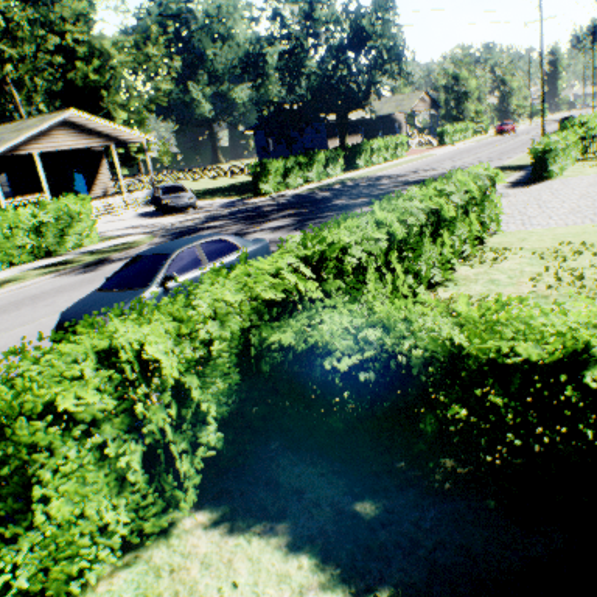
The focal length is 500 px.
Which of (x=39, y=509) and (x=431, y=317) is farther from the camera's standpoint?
(x=431, y=317)

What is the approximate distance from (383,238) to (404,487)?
13.9 feet

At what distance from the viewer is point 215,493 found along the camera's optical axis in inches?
222

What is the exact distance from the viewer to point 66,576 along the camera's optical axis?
169 inches

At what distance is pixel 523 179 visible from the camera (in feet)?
73.8

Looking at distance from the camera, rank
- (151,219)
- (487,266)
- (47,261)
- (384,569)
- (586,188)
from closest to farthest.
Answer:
(384,569), (487,266), (586,188), (47,261), (151,219)

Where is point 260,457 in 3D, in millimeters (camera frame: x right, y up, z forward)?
(-406, -1844, 6078)

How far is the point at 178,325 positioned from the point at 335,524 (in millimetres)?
2441

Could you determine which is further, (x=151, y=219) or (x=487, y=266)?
(x=151, y=219)

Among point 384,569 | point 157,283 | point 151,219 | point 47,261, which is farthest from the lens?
point 151,219

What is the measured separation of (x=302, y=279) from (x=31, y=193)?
1367 inches

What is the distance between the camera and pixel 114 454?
456 cm

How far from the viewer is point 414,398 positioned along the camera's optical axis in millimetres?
4813

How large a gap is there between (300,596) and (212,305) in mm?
2703

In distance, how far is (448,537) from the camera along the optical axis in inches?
174

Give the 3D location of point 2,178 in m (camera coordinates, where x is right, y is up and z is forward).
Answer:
(-40.68, 17.14, 73.82)

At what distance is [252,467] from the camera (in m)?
5.94

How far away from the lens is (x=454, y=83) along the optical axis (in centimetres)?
6351

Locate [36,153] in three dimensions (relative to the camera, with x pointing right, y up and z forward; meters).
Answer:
(-15.10, 8.64, 30.65)

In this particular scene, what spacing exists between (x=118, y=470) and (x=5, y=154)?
3026 cm

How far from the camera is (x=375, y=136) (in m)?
60.9

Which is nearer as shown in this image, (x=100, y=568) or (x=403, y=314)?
(x=100, y=568)

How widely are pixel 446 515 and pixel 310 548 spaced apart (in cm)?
129
